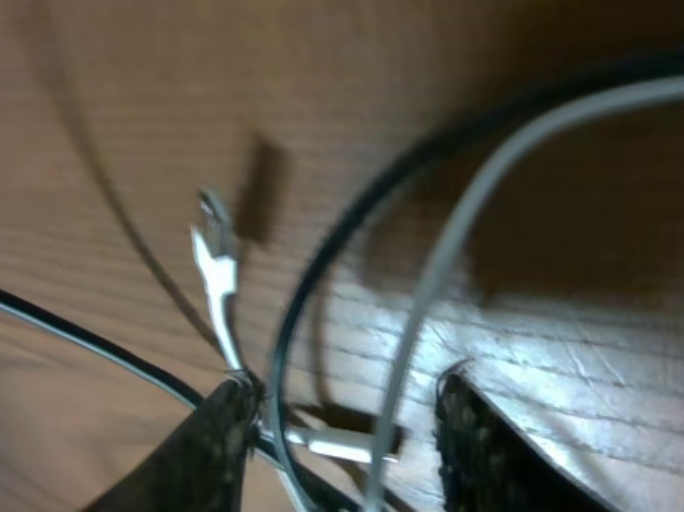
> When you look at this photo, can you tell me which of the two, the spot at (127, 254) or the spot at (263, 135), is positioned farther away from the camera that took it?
spot at (127, 254)
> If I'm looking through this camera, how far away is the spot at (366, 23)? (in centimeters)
10.9
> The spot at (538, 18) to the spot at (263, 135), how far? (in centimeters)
6.9
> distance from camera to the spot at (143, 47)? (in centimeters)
13.4
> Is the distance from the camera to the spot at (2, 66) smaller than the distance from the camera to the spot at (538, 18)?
no
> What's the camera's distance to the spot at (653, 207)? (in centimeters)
9.6
